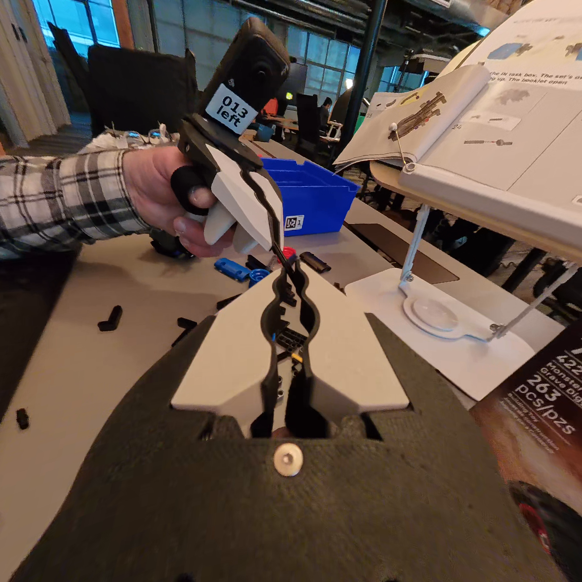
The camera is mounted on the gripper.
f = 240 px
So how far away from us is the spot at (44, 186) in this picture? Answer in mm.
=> 239 mm
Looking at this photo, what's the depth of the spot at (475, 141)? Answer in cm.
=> 25.3 cm
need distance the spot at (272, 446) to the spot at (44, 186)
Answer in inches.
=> 13.0 in
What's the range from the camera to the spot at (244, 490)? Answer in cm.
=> 4.5 cm
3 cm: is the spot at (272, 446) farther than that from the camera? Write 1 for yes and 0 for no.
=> 1
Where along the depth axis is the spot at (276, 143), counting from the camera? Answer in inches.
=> 50.8 in
